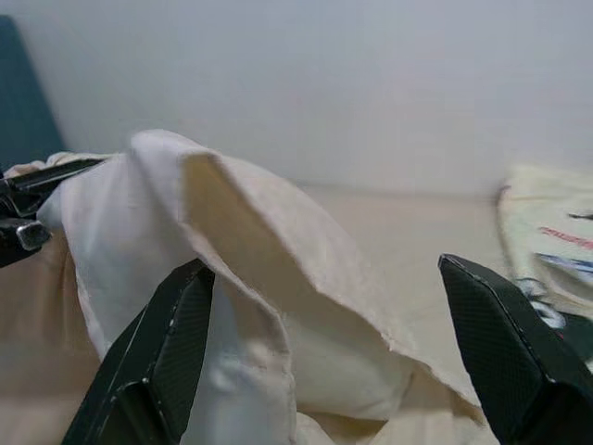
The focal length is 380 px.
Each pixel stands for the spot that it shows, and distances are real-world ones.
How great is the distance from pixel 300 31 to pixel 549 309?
71.3cm

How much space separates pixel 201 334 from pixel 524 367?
7.1 centimetres

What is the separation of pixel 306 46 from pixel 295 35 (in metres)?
0.03

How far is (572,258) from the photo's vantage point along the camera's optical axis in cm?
66.9

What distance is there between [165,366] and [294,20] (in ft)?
2.86

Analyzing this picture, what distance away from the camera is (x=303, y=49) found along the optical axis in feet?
2.75

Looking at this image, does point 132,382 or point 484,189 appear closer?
point 132,382

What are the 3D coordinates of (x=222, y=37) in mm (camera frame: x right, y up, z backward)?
(-168, 410, -860)

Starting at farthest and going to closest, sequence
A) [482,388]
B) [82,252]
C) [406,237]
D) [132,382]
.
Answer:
[406,237]
[82,252]
[482,388]
[132,382]

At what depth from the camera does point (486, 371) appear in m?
0.09

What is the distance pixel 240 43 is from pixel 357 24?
264 millimetres

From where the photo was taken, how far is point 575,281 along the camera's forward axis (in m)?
0.62

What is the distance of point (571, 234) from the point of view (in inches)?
28.71

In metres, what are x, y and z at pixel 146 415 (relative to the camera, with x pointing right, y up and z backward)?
(-0.028, -0.037, -0.070)

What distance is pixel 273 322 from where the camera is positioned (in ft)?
0.34

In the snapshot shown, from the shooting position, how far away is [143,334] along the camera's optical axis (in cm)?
7.7

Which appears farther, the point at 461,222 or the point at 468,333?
the point at 461,222

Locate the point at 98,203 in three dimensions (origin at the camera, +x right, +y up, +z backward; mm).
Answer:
(-73, 5, -138)

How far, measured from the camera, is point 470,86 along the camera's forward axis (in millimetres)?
812

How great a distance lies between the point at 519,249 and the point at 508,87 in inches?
13.82

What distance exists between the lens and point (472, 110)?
0.83 metres

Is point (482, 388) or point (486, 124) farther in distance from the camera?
point (486, 124)

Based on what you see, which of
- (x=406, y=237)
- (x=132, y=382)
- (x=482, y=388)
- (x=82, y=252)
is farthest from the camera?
(x=406, y=237)
